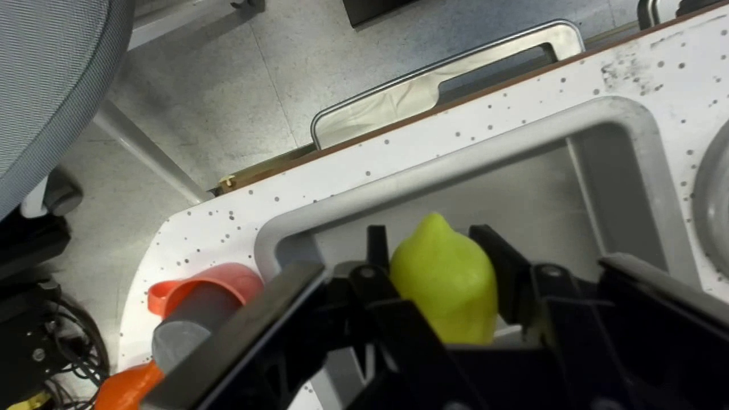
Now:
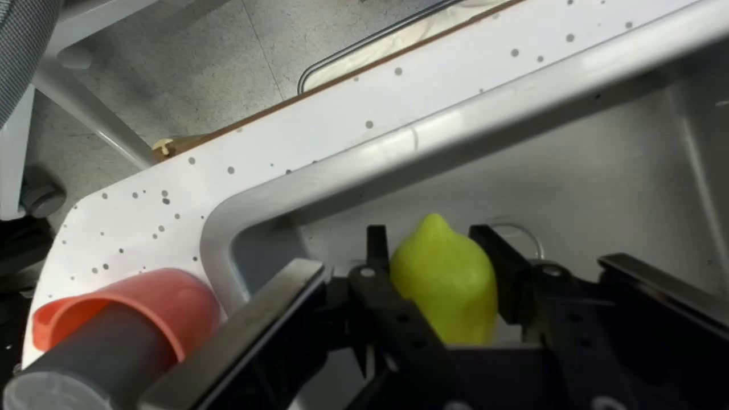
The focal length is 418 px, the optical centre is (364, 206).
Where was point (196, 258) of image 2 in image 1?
[250, 256]
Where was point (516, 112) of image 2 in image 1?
[458, 169]
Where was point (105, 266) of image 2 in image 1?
[186, 261]
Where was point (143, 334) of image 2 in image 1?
[224, 303]
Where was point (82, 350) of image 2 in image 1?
[192, 311]
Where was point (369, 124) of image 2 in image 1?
[368, 173]
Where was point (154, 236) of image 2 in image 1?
[222, 240]
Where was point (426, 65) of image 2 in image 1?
[404, 139]
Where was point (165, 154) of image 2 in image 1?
[228, 185]
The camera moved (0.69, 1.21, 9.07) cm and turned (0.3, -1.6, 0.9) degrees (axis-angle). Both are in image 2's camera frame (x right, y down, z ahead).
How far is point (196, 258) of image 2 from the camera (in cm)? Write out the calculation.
Match in image 1: (250, 256)
Lens distortion: small
With the camera's turn undone = (250, 256) rotated by (-0.3, 1.6, -0.9) degrees = (263, 260)
Disparity in x = 263 − 196 = 67 px
Pixels from centre = 263 − 364 = -101 px
Depth = (focal length × move right − pixels from centre × move ahead) ÷ disparity = (418 × 0.69 − (-101) × 9.07) ÷ 67 = (288.42 − (-916.07)) ÷ 67 = 1204.49 ÷ 67 = 18.0 cm
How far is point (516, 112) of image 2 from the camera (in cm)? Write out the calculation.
Match in image 1: (458, 169)
Lens distortion: small
With the camera's turn undone = (458, 169) rotated by (-0.3, 1.6, -0.9) degrees = (470, 169)
Disparity in y = 169 − 112 = 57 px
Pixels from centre = 169 − 206 = -37 px
Depth = (focal length × move down − pixels from centre × move ahead) ÷ disparity = (418 × 1.21 − (-37) × 9.07) ÷ 57 = (505.78 − (-335.59)) ÷ 57 = 841.37 ÷ 57 = 14.8 cm
